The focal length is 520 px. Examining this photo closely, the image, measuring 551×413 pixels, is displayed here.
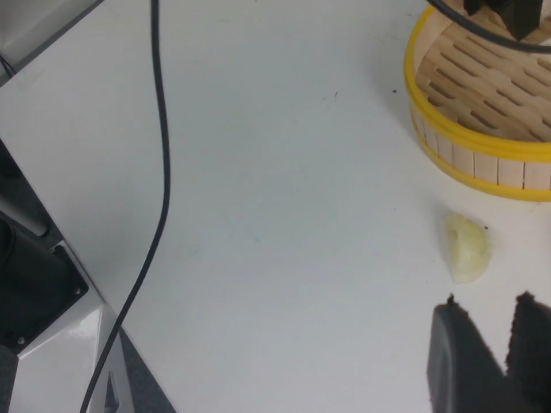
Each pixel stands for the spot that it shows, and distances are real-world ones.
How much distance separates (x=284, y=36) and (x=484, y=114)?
11.62 inches

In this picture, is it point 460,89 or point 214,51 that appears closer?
point 460,89

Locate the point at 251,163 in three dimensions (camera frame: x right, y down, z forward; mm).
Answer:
(-26, -46, 552)

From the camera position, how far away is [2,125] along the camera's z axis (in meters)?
0.780

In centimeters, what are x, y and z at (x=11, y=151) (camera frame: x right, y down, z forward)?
(-36.8, -7.7, 73.6)

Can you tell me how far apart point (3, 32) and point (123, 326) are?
691 millimetres

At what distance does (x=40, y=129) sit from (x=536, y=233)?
0.637 metres

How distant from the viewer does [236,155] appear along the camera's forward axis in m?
0.566

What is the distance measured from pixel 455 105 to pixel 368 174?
9.6cm

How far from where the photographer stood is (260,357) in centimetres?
43.1

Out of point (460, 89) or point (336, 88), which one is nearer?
point (460, 89)

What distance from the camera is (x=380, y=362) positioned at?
39.2 centimetres

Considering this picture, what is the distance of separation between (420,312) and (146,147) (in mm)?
383

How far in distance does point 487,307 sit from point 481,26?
262 millimetres

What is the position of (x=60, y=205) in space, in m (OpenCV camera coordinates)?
(-0.257, -0.001, 0.630)

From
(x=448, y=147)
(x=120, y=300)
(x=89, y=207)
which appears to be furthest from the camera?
(x=89, y=207)

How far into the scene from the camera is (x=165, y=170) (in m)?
0.595

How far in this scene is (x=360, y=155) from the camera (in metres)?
0.504

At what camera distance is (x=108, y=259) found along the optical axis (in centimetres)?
55.4

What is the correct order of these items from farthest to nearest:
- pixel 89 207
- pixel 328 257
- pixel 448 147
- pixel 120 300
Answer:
pixel 89 207 > pixel 120 300 > pixel 328 257 > pixel 448 147

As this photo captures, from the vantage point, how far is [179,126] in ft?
2.057

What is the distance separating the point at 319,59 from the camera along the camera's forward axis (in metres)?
0.599

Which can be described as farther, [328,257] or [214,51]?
[214,51]
